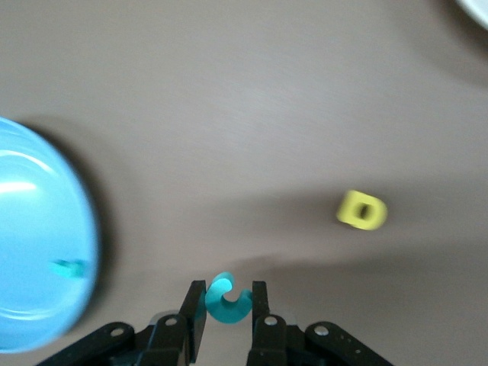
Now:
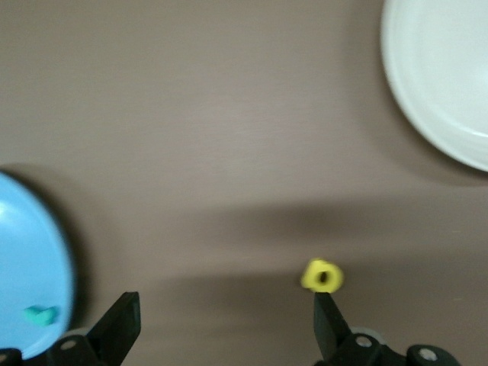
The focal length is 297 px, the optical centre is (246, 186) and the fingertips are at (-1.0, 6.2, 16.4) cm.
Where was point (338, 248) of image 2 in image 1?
[379, 178]
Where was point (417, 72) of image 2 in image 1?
out of view
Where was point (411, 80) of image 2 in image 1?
out of view
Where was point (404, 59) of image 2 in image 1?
out of view
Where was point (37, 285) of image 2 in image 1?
[62, 238]
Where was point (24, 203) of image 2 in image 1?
[47, 156]
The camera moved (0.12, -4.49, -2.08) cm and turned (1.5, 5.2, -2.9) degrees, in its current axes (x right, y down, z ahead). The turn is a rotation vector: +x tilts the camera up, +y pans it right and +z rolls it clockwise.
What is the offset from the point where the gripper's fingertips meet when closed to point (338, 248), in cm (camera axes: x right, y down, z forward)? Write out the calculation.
In image 1: (379, 178)
Lens distortion: small
Without the rotation = (379, 178) rotated by (-1.5, -5.2, 2.9) degrees = (348, 192)
Shift in y = 192 - 248 = -56 px
Pixels from centre = 192 - 186 = 6 px
Depth = (focal length * move down - pixels from centre * move ahead) / shift = (297 * (-4.49) - 6 * (-2.08)) / (-56) = (-1333.53 - (-12.48)) / (-56) = -1321.05 / (-56) = 23.6 cm
Right of the camera = (x - centre x) * depth / focal length = (338 - 246) * 23.6 / 297 = 7.3 cm
Down from the camera = (y - centre y) * depth / focal length = (248 - 186) * 23.6 / 297 = 4.9 cm
From the fingertips = (right, down, depth) - fingertips = (7.3, 4.9, 23.6) - (-1.0, 6.2, 16.4) = (8.3, -1.3, 7.2) cm
Would the fingertips close on that exact spot? no
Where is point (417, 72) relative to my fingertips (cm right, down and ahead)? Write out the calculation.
In image 1: out of view, so can't triangulate
Depth by eye ≈ 21.3 cm
Right of the camera ≈ 12.4 cm
Down from the camera ≈ -8.3 cm
From the fingertips = (right, down, depth) - fingertips = (12.4, -8.3, 21.3) - (-1.0, 6.2, 16.4) = (13.4, -14.5, 4.9) cm
Would the fingertips close on that exact spot? no
